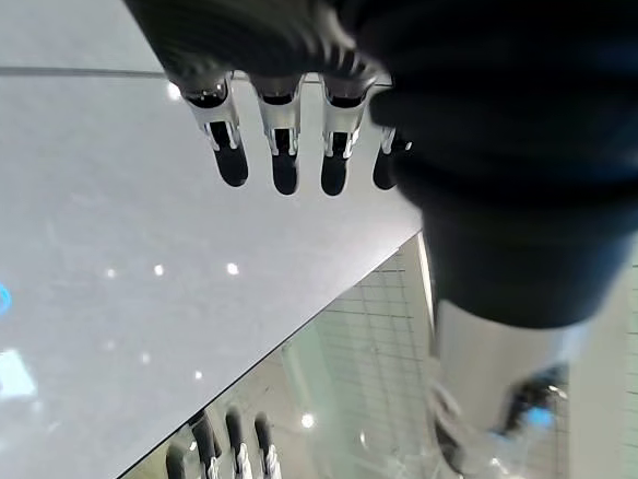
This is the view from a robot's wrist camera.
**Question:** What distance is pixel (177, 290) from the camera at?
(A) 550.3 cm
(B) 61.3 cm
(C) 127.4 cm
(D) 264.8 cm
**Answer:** B

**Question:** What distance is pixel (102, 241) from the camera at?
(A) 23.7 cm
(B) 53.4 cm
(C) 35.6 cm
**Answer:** B

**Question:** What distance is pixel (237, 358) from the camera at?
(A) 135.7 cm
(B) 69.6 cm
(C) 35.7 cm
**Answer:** B

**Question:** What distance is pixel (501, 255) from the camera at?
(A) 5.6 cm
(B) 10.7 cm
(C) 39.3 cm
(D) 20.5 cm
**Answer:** A

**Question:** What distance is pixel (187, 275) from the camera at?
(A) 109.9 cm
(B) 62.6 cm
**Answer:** B

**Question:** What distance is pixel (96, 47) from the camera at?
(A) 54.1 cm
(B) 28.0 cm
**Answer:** A

